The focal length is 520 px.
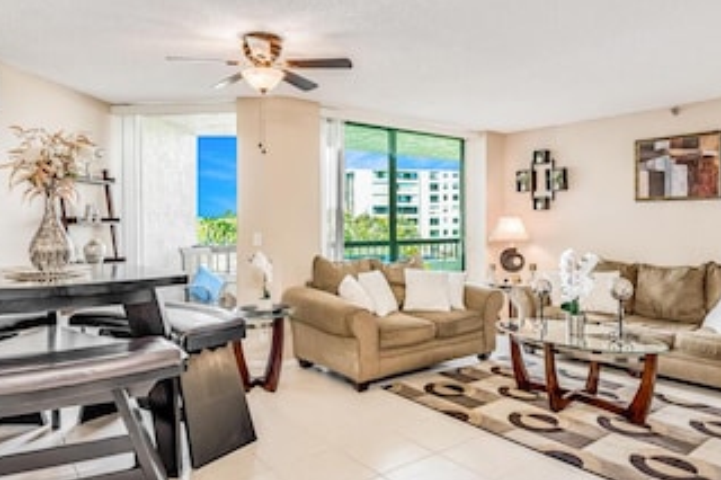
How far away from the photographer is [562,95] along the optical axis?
456 cm

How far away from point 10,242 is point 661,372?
510 cm

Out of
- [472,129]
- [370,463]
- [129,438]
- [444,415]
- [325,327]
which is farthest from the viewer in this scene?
[472,129]

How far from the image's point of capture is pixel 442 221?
660 centimetres

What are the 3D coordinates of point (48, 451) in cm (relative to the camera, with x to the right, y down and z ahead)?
(-133, 90, 232)

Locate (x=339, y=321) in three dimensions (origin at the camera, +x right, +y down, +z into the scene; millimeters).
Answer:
(-150, 601, 3953)

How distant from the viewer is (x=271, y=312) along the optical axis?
401cm

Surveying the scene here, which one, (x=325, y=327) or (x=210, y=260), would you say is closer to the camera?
(x=325, y=327)

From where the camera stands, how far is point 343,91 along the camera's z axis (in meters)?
4.58

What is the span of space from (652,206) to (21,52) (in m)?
5.54

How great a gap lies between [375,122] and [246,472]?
12.7 feet

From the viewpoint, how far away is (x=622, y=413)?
331cm

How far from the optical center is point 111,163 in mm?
5127

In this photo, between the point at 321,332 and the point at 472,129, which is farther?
the point at 472,129

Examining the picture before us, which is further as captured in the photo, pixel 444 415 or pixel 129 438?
pixel 444 415

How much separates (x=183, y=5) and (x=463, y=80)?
2.26m

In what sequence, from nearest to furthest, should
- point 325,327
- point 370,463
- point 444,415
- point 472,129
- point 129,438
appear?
1. point 129,438
2. point 370,463
3. point 444,415
4. point 325,327
5. point 472,129

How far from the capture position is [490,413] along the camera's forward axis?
3.41 m

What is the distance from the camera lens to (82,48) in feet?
11.5

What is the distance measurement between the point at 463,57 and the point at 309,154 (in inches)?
78.1

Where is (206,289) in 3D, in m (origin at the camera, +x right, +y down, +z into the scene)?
(-1.31, 0.41, 4.53)

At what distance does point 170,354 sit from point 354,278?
2.41m

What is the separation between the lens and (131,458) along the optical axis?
9.64ft
